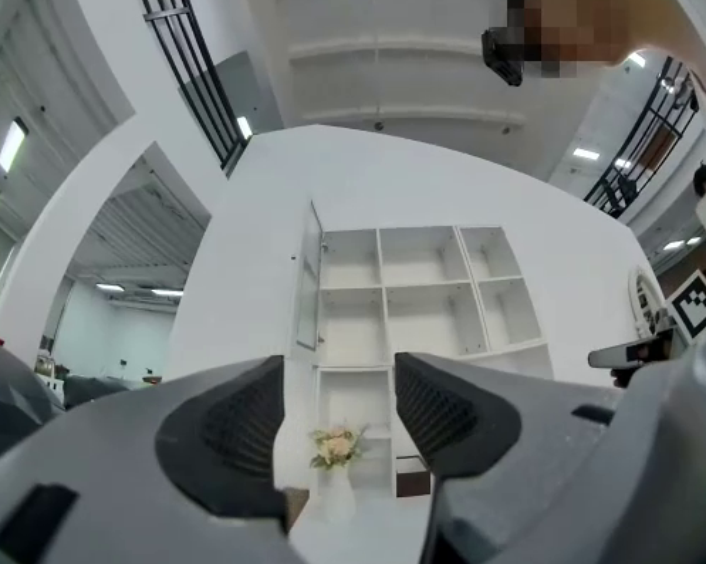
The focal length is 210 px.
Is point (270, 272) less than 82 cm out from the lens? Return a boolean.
false

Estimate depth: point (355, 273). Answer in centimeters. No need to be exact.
about 124 cm

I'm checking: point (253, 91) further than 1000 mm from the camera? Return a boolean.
true

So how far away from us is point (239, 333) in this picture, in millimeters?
about 1117 mm

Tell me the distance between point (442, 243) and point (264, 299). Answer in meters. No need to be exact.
about 1.07 m

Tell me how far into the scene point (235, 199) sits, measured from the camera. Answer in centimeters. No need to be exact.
about 161 cm

